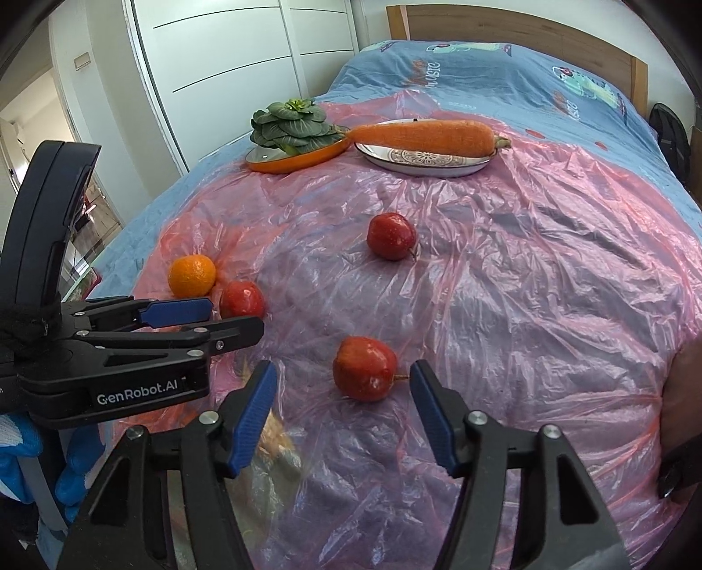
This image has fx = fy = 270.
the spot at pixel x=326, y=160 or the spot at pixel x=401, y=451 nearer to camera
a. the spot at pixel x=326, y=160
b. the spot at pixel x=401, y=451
b.
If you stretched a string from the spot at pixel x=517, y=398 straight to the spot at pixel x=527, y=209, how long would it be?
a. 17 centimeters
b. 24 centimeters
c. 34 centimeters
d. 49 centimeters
a.
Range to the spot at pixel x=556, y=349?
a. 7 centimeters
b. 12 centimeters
b.
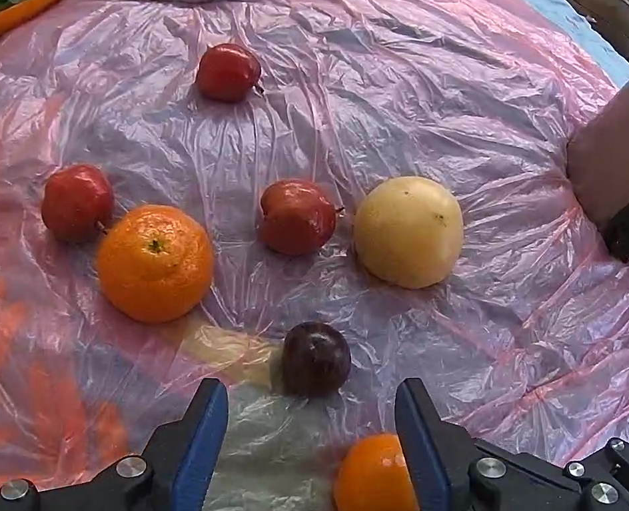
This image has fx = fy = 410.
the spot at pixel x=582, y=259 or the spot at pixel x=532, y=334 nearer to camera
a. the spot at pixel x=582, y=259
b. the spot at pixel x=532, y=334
b.
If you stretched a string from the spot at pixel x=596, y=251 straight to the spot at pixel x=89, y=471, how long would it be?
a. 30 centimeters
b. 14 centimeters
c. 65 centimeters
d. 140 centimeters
a.
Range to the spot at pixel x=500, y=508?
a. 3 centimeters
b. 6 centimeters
b.
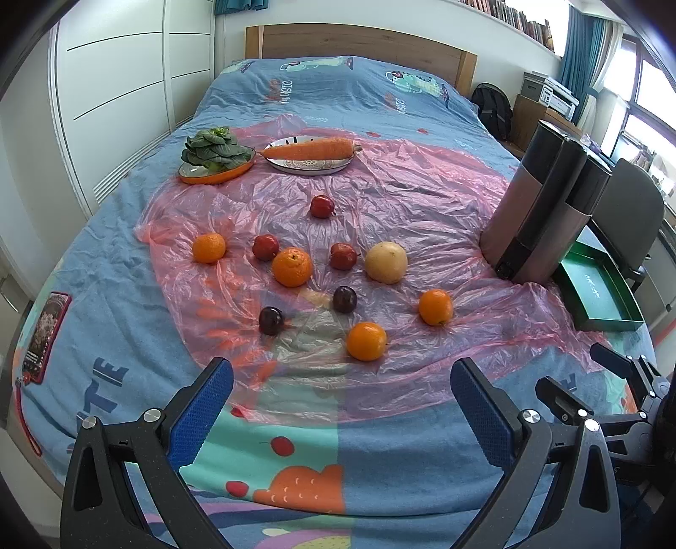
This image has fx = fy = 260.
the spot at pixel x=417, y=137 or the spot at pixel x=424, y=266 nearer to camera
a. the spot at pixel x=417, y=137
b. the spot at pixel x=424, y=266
b.
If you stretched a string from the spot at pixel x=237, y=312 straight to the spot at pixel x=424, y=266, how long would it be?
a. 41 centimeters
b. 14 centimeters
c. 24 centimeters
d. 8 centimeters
c.
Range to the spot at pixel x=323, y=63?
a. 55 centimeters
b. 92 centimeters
b.
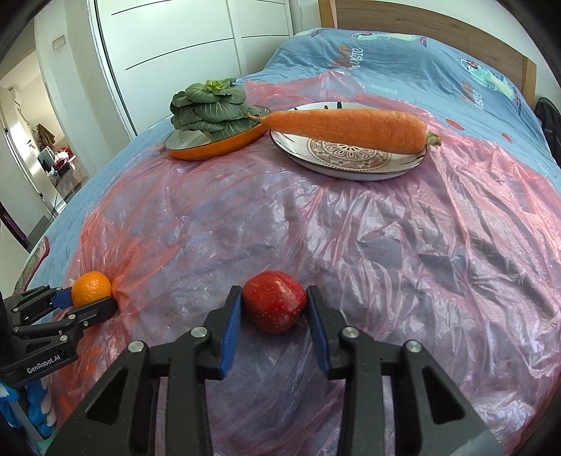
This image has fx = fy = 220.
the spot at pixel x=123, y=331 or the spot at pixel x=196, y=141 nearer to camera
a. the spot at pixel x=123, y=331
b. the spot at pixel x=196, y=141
a.
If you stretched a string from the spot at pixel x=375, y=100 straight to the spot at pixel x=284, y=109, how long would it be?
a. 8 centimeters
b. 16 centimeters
b.
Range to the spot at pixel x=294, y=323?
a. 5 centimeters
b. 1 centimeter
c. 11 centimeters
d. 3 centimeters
c.
